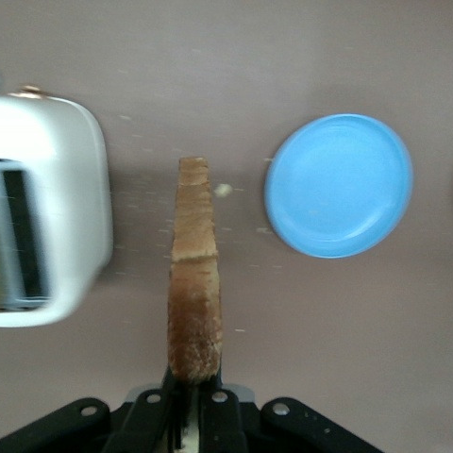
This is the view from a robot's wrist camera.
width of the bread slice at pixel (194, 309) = 1.6 centimeters
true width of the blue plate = 20.2 centimeters
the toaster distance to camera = 31.1 centimeters
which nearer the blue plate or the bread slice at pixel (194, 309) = the bread slice
